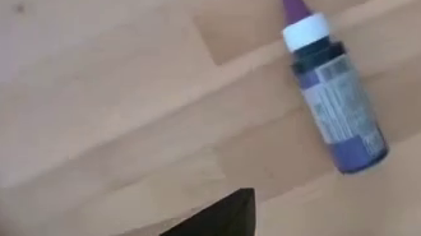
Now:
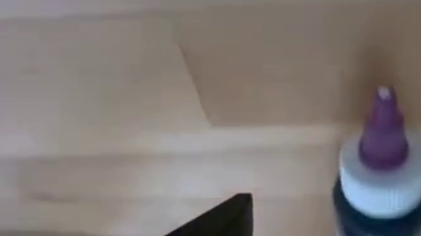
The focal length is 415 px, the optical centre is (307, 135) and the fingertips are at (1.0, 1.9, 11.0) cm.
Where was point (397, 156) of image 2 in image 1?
[306, 13]
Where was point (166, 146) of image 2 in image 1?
[192, 94]
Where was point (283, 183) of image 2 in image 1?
[274, 102]
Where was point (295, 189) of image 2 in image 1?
[283, 106]
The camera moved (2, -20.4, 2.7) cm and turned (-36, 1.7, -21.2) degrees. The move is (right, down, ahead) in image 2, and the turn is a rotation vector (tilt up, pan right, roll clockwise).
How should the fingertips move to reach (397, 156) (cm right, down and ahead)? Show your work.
In image 1: (306, 13)
Lens distortion: small
With the camera's turn undone = (306, 13) rotated by (36, -1.7, 21.2) degrees = (426, -381)
Parallax in y = -381 - 156 = -537 px
Pixels from centre = -381 - 135 = -516 px
Depth = (focal length · move down - pixels from centre · move ahead) / parallax = (415 · (-20.4) - (-516) · 2.7) / (-537) = (-8466 - (-1393.2)) / (-537) = -7072.8 / (-537) = 13.2 cm
Right of the camera = (x - centre x) · depth / focal length = (397 - 307) · 13.2 / 415 = 2.9 cm
Down from the camera = (y - centre y) · depth / focal length = (156 - 135) · 13.2 / 415 = 0.7 cm
Offset = (right, down, depth) - fingertips = (2.9, 0.7, 13.2) - (1.0, 1.9, 11.0) = (1.9, -1.2, 2.2) cm
Would closing now pinch that exact spot? no
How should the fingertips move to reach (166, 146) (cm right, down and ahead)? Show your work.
In image 1: (192, 94)
Lens distortion: small
With the camera's turn undone = (192, 94) rotated by (36, -1.7, 21.2) degrees = (226, -296)
Parallax in y = -296 - 146 = -442 px
Pixels from centre = -296 - 135 = -431 px
Depth = (focal length · move down - pixels from centre · move ahead) / parallax = (415 · (-20.4) - (-431) · 2.7) / (-442) = (-8466 - (-1163.7)) / (-442) = -7302.3 / (-442) = 16.5 cm
Right of the camera = (x - centre x) · depth / focal length = (166 - 307) · 16.5 / 415 = -5.6 cm
Down from the camera = (y - centre y) · depth / focal length = (146 - 135) · 16.5 / 415 = 0.4 cm
Offset = (right, down, depth) - fingertips = (-5.6, 0.4, 16.5) - (1.0, 1.9, 11.0) = (-6.6, -1.5, 5.5) cm
Would closing now pinch that exact spot? no
